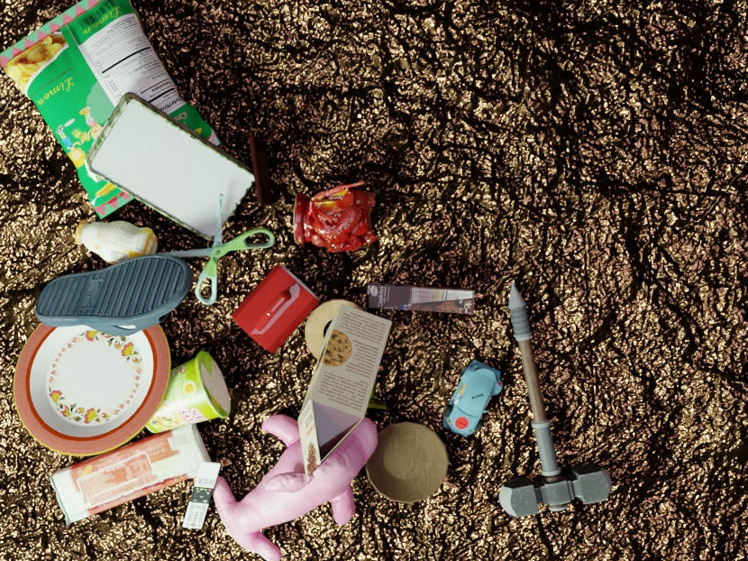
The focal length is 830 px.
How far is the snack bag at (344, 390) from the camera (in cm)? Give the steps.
Edge pixels: (364, 311), (310, 475)
Actual size: about 22.2 cm
Apparent size = sqrt((364 - 310)^2 + (475 - 311)^2) = 173 px
Depth = focal length * actual size / apparent size = 830 * 22.2 / 173 = 106.5 cm
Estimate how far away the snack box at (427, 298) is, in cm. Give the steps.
Edge pixels: (368, 295), (473, 301)
Actual size: about 14.6 cm
Apparent size = sqrt((473 - 368)^2 + (301 - 295)^2) = 105 px
Depth = focal length * actual size / apparent size = 830 * 14.6 / 105 = 115.4 cm
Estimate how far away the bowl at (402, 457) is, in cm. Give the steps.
Edge pixels: (365, 464), (448, 464)
Actual size: about 11.8 cm
Apparent size = 448 - 365 = 83 px
Depth = focal length * actual size / apparent size = 830 * 11.8 / 83 = 118.0 cm
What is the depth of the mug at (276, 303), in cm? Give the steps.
Edge pixels: (300, 280), (250, 337)
Actual size: about 10.2 cm
Apparent size = sqrt((300 - 250)^2 + (337 - 280)^2) = 76 px
Depth = focal length * actual size / apparent size = 830 * 10.2 / 76 = 111.4 cm
